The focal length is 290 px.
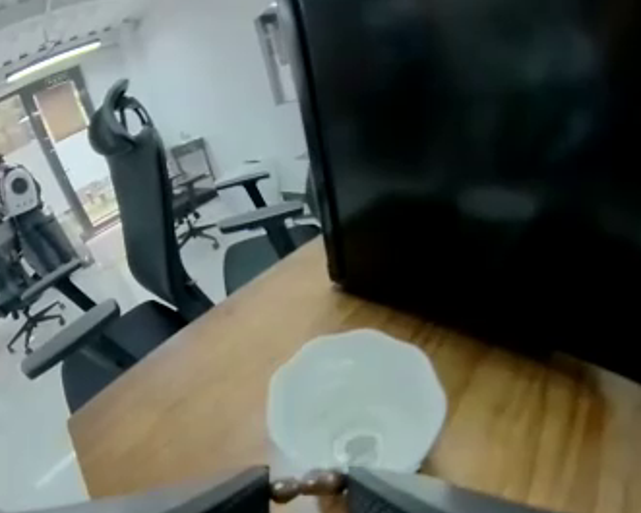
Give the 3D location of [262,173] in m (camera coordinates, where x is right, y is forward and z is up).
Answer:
(-0.243, 1.254, 0.360)

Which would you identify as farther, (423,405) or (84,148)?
(84,148)

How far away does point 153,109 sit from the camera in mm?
3568

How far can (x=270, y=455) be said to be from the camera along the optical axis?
0.20m

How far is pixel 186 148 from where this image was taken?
3.45 meters

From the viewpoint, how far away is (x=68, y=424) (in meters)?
0.24

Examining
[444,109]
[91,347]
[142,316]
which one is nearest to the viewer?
[444,109]

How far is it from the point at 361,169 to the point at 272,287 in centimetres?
22.2

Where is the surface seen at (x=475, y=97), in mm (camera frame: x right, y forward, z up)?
(107, 191, 116)

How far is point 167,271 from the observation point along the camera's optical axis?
69.8cm

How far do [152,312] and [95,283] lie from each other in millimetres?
2650

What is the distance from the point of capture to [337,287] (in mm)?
401

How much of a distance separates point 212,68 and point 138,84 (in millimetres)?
1614

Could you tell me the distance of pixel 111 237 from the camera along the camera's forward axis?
395.8cm

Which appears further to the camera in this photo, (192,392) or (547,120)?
(192,392)

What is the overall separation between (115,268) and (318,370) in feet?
11.99

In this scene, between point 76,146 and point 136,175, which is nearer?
point 136,175

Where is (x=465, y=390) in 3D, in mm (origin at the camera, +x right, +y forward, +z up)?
(134, 229, -114)

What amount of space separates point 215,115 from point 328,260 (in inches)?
128.46

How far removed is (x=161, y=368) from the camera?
31.0 cm

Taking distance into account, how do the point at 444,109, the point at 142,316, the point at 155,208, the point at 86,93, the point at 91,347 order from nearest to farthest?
1. the point at 444,109
2. the point at 91,347
3. the point at 155,208
4. the point at 142,316
5. the point at 86,93

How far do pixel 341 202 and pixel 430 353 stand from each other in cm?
18.3

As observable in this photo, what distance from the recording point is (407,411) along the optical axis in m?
0.15
